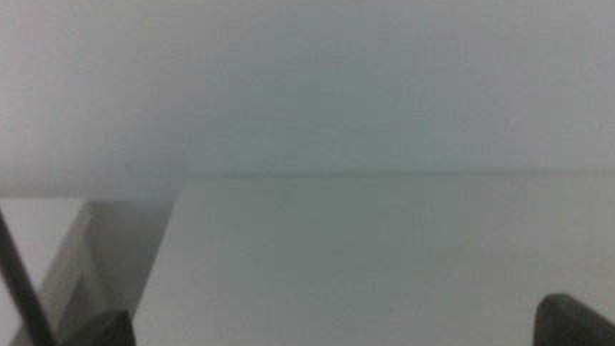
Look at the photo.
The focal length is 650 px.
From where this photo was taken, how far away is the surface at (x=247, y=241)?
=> 62.5 cm
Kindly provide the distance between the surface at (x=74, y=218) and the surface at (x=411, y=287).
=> 35.4 cm
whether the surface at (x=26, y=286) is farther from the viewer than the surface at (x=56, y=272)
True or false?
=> false
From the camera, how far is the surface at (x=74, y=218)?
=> 67.7 cm
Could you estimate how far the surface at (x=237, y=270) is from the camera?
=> 59.6 cm
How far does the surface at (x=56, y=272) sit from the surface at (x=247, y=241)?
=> 18.7 cm
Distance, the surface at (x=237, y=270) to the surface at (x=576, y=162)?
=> 35.6 cm
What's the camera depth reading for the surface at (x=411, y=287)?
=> 56.1 cm
